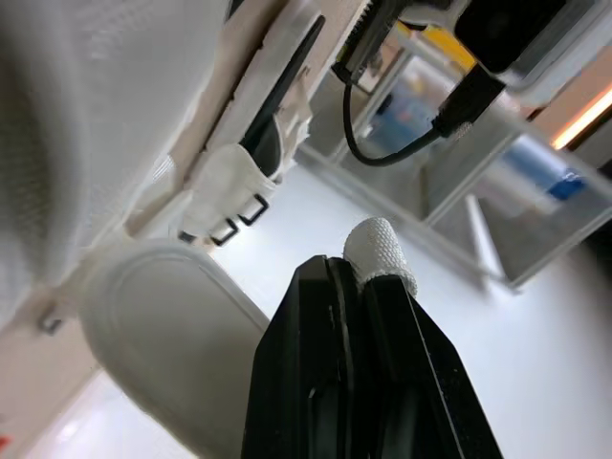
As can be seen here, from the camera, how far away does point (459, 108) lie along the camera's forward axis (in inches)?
6.48

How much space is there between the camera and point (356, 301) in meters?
0.073

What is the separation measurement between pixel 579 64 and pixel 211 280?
0.135 meters

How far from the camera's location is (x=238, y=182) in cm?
32.0

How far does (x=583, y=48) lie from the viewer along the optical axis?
0.116 meters

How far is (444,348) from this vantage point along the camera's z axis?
0.065 metres

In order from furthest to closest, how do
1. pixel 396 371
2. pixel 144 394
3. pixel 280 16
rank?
pixel 280 16 → pixel 144 394 → pixel 396 371

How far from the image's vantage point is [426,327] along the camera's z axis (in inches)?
2.67

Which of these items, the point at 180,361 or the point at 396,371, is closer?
the point at 396,371

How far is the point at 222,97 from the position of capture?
29.1 centimetres

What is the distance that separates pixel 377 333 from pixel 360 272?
18 millimetres

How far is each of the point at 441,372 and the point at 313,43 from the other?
27.8cm

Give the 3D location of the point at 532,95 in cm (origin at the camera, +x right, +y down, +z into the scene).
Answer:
(8.0, -4.9, 13.0)

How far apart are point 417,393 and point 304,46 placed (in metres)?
0.268

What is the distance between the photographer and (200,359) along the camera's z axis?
3.38 inches

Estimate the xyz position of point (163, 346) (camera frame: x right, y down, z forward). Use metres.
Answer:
(-0.033, 0.026, 0.085)

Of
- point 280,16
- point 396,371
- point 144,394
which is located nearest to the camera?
point 396,371

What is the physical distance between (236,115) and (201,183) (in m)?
0.073

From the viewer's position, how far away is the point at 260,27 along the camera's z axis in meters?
0.263

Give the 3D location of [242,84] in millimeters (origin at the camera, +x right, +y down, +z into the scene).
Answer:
(-48, -111, 279)

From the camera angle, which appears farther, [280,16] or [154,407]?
[280,16]

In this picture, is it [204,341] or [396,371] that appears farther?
[204,341]

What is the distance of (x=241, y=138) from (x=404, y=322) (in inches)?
10.22
